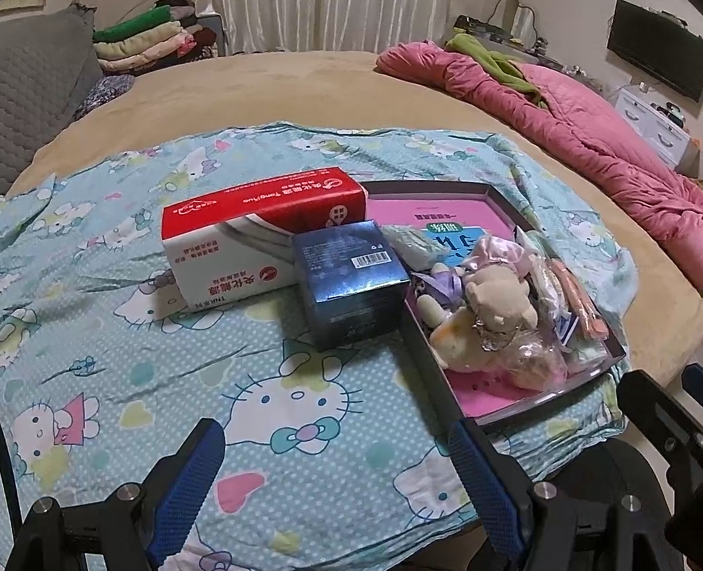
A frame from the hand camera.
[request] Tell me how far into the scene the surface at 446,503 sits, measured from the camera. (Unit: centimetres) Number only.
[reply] 19.7
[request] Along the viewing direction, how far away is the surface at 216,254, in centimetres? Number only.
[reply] 25.7
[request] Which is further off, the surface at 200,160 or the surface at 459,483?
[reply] surface at 200,160
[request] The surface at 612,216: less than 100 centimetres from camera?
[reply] yes
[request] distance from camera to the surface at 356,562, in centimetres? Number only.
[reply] 17.2
